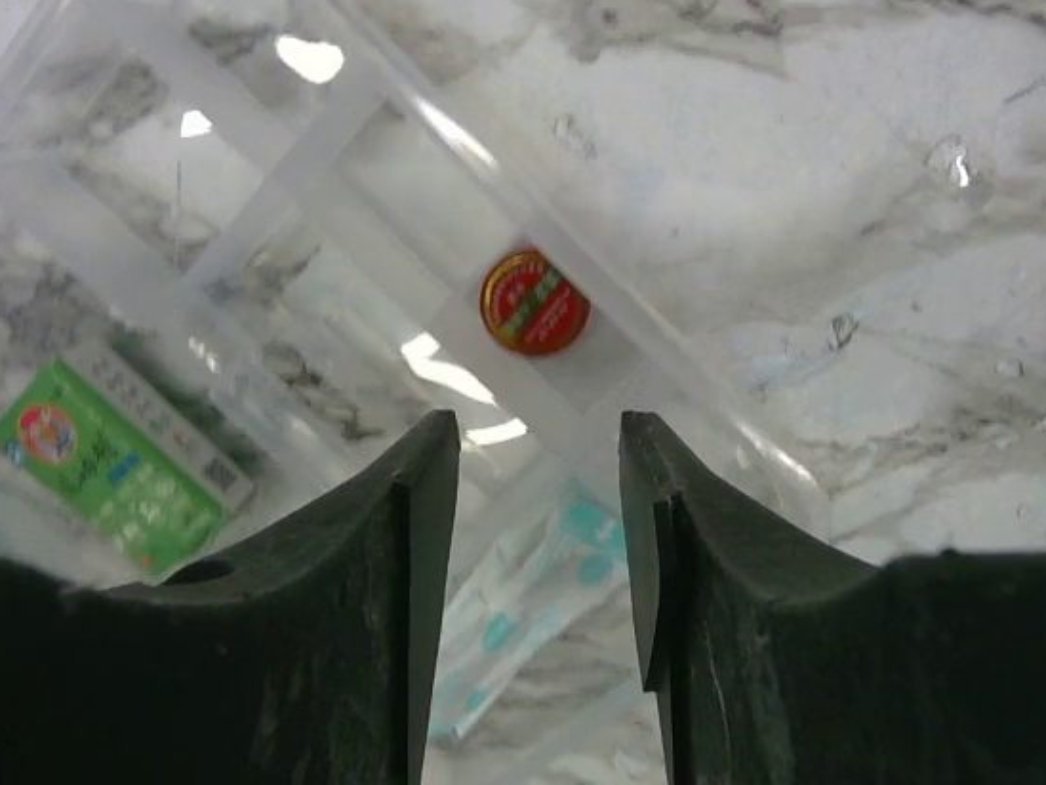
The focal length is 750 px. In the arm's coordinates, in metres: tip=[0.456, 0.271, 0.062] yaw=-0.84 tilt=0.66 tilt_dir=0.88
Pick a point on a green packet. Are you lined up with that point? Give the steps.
Green packet: at (98, 437)
Going straight down, the gripper lands at: (562, 366)
Offset right in the image ≈ -0.112 m
Offset up in the image ≈ -0.014 m
Image right, in the arm's axes = (cos(yaw), sin(yaw)) = (cos(-0.84), sin(-0.84)) = (0.667, -0.745)
Image up, in the arm's axes = (-sin(yaw), cos(yaw)) = (0.745, 0.667)
Move = offset right * image right + offset up * image up = -0.112 * (0.667, -0.745) + (-0.014) * (0.745, 0.667) = (-0.085, 0.074) m
New position = tip + move = (0.456, 0.271) + (-0.085, 0.074) = (0.371, 0.345) m
Length of the move = sqrt((-0.085)^2 + 0.074^2) = 0.113 m
Lined up (within 0.02 m)? 0.113 >= 0.02, so no
